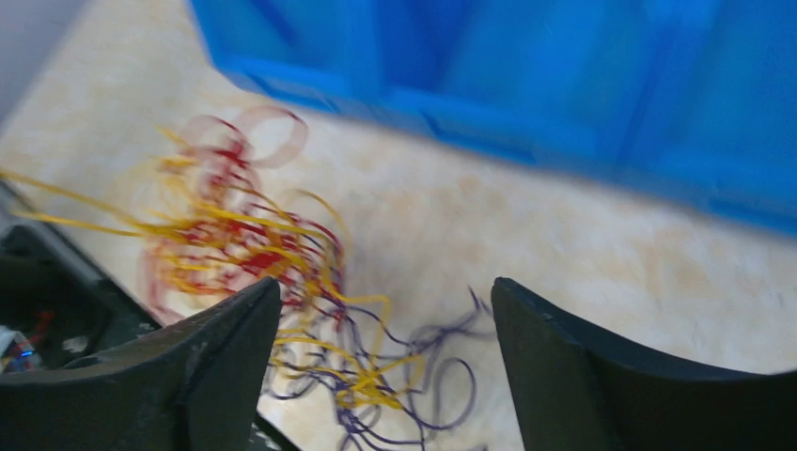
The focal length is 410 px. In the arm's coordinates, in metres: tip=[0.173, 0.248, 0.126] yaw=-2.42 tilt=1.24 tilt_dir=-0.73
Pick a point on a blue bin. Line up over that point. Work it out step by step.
Blue bin: at (607, 85)
Spot straight below the gripper: (454, 323)
Error right in the image ≈ 0.110 m
Error up in the image ≈ 0.148 m
Image right, in the arm's axes = (cos(yaw), sin(yaw)) = (cos(-2.42), sin(-2.42)) = (-0.751, -0.661)
Image up, in the arm's axes = (-sin(yaw), cos(yaw)) = (0.661, -0.751)
Move = error right × image right + error up × image up = 0.110 × (-0.751, -0.661) + 0.148 × (0.661, -0.751) = (0.015, -0.184) m
New position = tip + move = (0.173, 0.248) + (0.015, -0.184) = (0.188, 0.064) m
Distance to move = √(0.015² + (-0.184)²) = 0.185 m
Lined up to begin with (within 0.02 m)? 0.185 ≥ 0.02, so no
